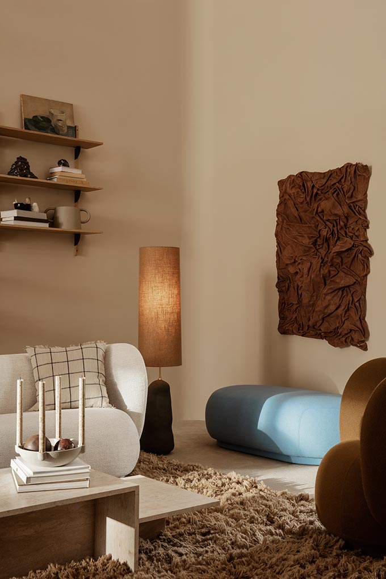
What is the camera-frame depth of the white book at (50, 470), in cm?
230.7
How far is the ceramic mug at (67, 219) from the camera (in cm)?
484.4
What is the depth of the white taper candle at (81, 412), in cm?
238.5
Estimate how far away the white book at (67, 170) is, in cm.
484.4
